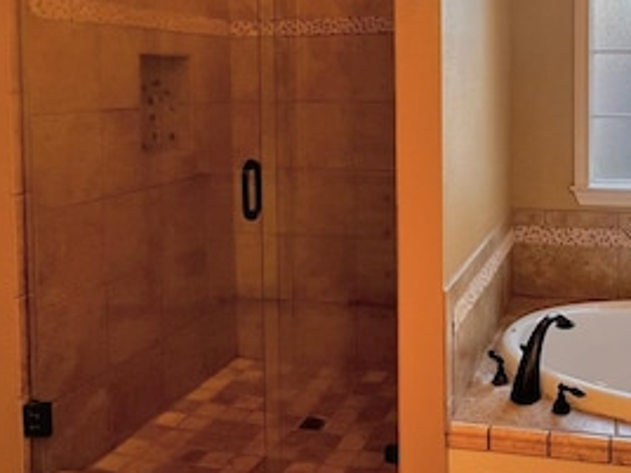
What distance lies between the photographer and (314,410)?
8.93 feet

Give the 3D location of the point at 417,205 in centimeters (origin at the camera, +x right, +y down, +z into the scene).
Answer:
(27, -8, 173)

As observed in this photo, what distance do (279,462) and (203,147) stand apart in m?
1.28

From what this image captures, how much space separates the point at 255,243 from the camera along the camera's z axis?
8.77ft

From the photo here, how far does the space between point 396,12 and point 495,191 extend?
98cm

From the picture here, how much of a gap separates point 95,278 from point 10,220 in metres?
0.45

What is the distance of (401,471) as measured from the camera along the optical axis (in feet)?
6.34

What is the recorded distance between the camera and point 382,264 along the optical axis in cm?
262

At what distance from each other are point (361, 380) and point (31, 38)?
66.6 inches

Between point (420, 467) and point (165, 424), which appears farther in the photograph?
point (165, 424)

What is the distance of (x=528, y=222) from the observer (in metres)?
2.67

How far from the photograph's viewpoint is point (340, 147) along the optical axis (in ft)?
8.53

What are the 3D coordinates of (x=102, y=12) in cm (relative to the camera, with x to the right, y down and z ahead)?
(-72, -79, 251)

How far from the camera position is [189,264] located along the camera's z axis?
303cm

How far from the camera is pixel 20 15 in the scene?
7.12 ft

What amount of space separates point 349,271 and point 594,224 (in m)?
0.98

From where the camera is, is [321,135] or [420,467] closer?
[420,467]

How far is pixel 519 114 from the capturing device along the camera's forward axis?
102 inches

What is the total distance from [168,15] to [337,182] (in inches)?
37.2

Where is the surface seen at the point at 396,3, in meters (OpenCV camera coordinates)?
(0.20, -0.58, 1.64)
